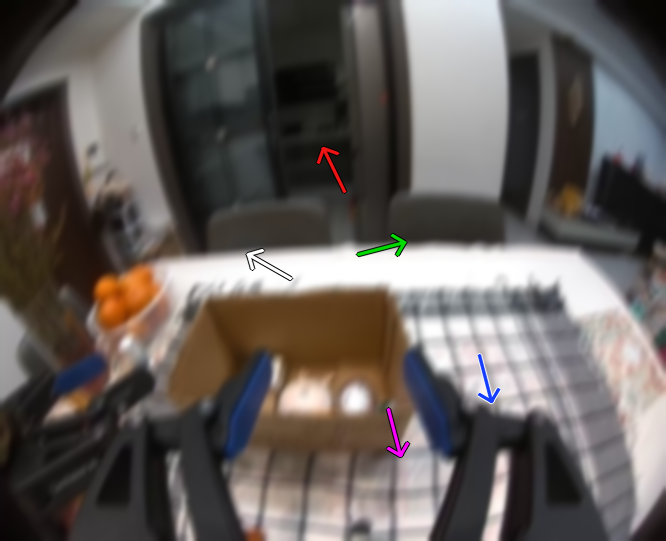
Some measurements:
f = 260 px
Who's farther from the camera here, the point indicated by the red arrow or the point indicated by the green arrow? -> The point indicated by the red arrow.
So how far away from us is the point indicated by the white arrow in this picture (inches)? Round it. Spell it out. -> Twenty-seven inches.
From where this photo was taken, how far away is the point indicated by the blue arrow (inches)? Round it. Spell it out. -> Twelve inches.
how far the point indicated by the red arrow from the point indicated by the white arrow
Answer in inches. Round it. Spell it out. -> One hundred twelve inches.
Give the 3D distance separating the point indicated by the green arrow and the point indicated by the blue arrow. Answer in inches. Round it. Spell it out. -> Nineteen inches.
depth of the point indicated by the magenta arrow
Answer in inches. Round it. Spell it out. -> Ten inches.
